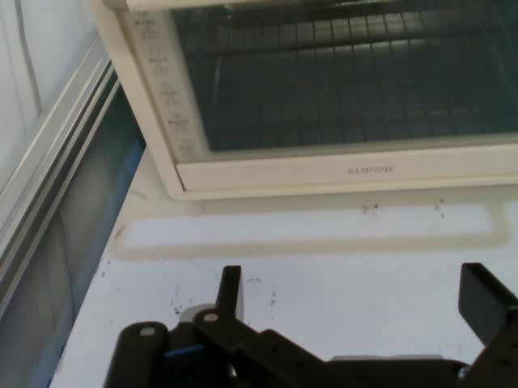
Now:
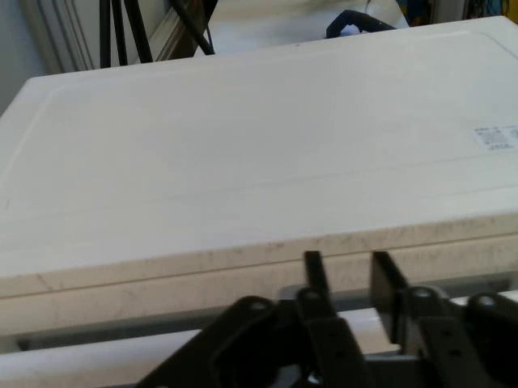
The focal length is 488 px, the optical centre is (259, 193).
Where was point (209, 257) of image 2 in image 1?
out of view
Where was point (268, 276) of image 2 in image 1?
out of view
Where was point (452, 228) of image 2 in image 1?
out of view
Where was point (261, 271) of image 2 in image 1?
out of view
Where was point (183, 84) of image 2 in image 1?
out of view
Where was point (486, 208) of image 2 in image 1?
out of view
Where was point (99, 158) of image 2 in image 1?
out of view
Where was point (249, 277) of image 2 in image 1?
out of view
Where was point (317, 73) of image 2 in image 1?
out of view
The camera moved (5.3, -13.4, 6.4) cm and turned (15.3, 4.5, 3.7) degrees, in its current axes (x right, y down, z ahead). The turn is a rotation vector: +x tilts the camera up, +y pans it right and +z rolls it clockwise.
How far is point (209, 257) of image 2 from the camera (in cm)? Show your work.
Same point in image 1: out of view, so can't triangulate
Depth ≈ 28.8 cm
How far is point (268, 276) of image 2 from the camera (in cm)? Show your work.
Same point in image 1: out of view, so can't triangulate
Depth ≈ 29.8 cm
